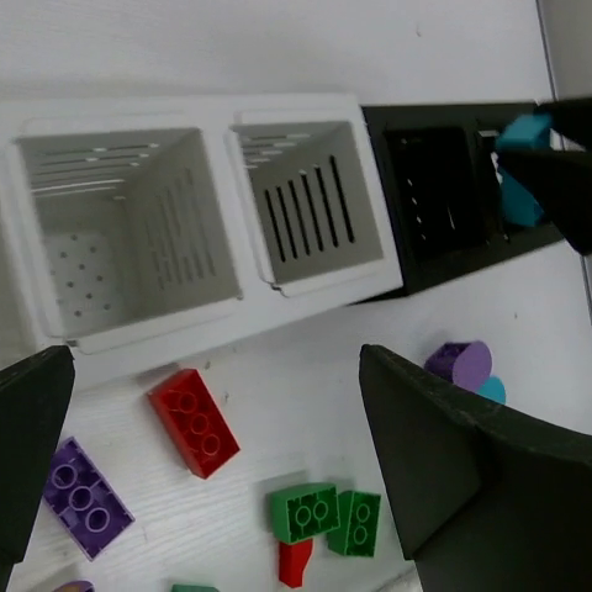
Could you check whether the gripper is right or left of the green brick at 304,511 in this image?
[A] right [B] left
[B]
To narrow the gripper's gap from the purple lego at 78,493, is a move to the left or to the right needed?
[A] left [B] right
[A]
